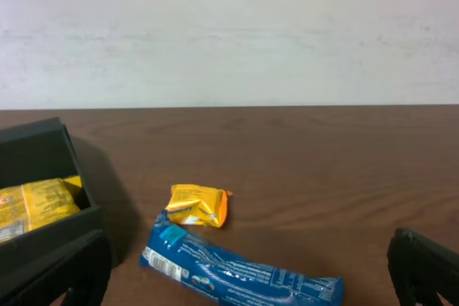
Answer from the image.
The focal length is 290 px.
Q: In the camera image, which side of the yellow packet at (x=195, y=208), left or right, is the one farther from the gripper? Return JSON.
A: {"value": "left"}
Q: Sideways bump of the yellow packet at (x=195, y=208) with the gripper: trailing edge is left or right, camera view? Return JSON.
A: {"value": "right"}
Q: To slide the dark box at (x=19, y=155) away from the centre of the photo, which side of it should you push on, left or right? Return JSON.
A: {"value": "right"}
